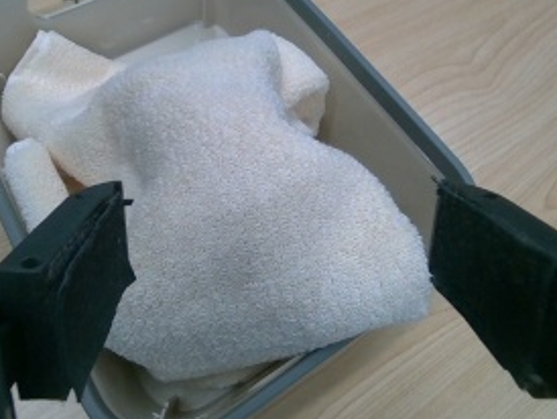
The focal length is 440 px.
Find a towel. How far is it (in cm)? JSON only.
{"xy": [277, 255], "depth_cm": 14.7}
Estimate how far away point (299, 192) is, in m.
0.147
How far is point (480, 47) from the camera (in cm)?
36.2
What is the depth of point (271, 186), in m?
0.147
